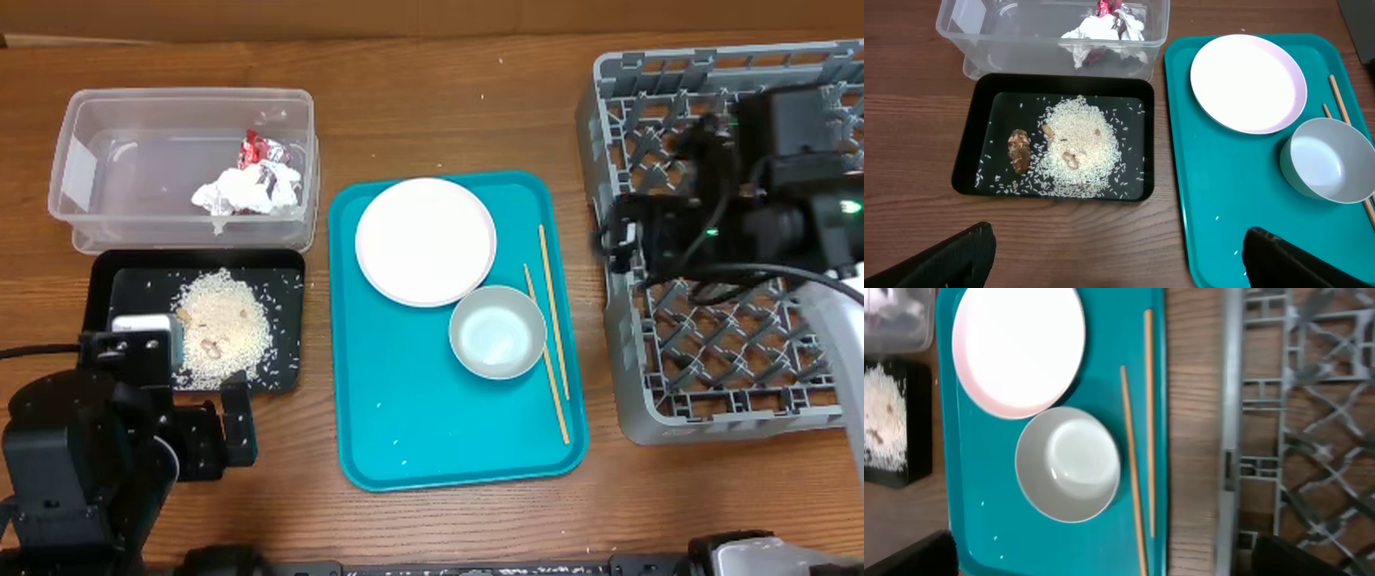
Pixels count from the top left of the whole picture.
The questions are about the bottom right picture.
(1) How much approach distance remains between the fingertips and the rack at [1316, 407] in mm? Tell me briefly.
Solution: Looks like 189 mm.
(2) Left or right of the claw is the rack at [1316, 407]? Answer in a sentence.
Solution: It's right for the rack at [1316, 407].
